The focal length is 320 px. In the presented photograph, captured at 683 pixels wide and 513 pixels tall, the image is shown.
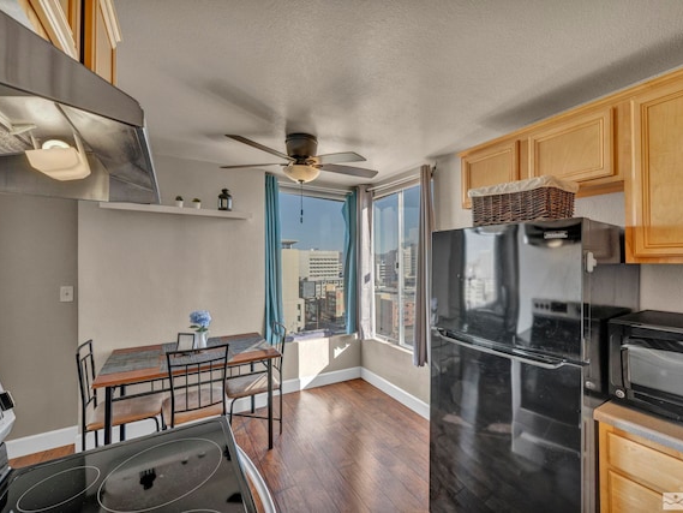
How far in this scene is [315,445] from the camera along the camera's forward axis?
106 inches

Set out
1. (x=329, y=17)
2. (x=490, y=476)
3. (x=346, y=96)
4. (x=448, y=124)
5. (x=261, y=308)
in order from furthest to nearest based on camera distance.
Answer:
(x=261, y=308) → (x=448, y=124) → (x=346, y=96) → (x=490, y=476) → (x=329, y=17)

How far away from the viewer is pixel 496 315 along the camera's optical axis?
1.58m

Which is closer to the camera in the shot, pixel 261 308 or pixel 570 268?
pixel 570 268

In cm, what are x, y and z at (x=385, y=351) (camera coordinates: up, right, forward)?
(-112, 53, 380)

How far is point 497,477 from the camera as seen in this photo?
1.55m

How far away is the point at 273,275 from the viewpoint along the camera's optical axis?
357 centimetres

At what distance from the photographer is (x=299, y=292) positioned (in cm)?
400

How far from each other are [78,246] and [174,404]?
62.1 inches

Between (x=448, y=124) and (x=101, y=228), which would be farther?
(x=101, y=228)

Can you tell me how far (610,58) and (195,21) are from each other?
184 cm

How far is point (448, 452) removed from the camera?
1.83m

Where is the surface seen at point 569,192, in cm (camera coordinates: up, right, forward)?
(32, 115, 158)

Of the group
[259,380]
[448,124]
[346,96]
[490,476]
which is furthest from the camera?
[259,380]

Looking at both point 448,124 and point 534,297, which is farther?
point 448,124

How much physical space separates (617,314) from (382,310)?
2.67 m

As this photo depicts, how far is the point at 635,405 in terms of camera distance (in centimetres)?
133

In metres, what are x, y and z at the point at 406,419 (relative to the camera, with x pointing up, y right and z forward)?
(-1.59, 0.64, 3.13)

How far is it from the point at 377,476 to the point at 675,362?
6.27ft

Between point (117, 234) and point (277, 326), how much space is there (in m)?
1.65

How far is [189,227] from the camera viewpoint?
3.17 m

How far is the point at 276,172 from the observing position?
3518mm

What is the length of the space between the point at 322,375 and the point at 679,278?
11.0ft
